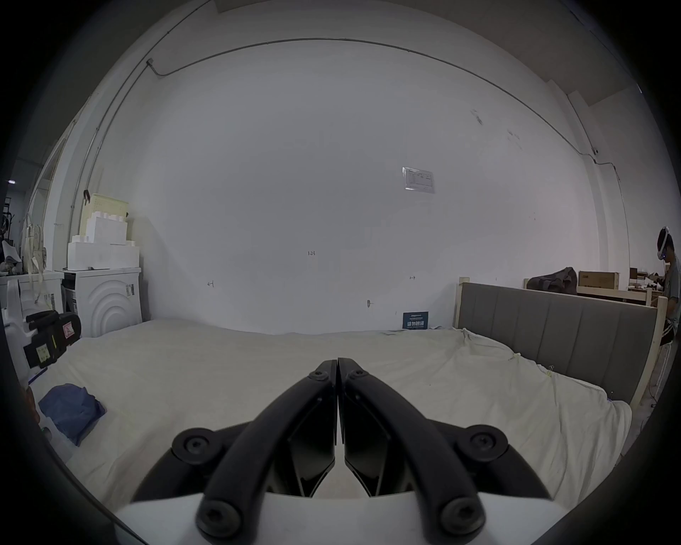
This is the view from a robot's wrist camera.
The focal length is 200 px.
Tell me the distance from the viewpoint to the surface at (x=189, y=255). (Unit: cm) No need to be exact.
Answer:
107 cm
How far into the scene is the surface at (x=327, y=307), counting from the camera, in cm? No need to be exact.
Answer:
115 cm
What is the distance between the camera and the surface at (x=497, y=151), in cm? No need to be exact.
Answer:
123 cm
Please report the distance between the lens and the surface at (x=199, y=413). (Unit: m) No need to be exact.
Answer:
0.35 m
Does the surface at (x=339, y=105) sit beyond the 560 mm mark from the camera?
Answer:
yes
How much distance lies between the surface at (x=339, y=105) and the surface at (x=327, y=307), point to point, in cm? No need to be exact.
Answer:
138 cm
